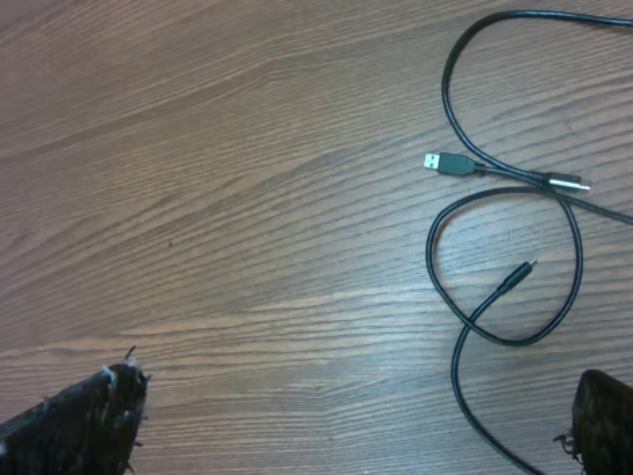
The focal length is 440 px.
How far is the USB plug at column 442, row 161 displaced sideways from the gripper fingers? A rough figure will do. Right by 60 mm.
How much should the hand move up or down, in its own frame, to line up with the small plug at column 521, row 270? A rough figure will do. Down by 91 mm.
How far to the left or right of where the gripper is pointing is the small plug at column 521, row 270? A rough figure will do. Right by 116 mm.
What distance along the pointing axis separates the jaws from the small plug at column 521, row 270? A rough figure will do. 213 mm.
